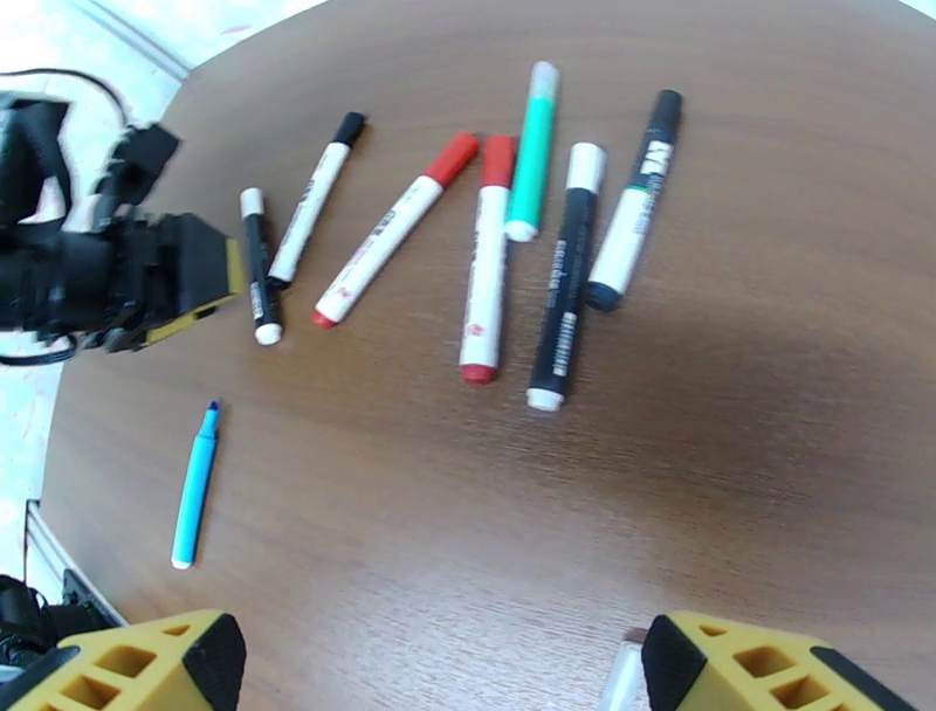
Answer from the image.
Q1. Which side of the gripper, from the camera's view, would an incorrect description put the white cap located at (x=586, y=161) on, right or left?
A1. left

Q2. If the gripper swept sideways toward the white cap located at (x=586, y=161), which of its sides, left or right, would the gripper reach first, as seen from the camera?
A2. left

